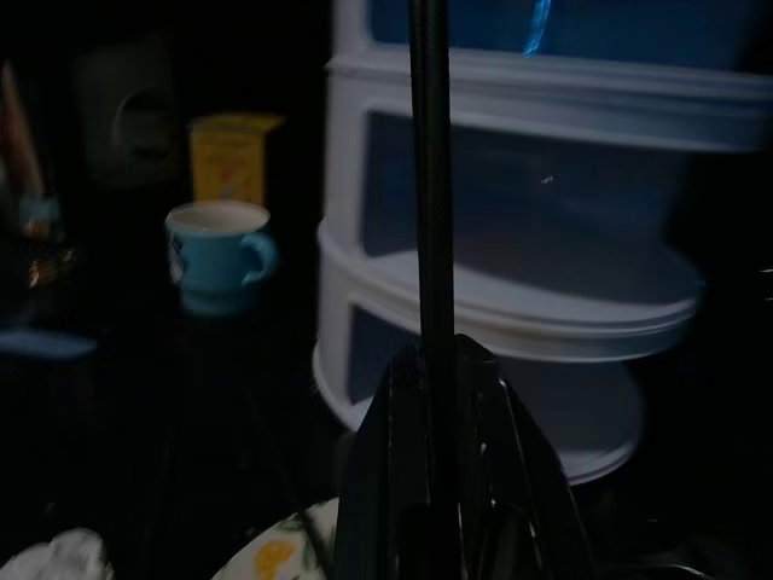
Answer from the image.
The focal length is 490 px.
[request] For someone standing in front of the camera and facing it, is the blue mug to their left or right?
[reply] right
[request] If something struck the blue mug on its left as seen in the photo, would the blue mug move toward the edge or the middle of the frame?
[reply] the middle
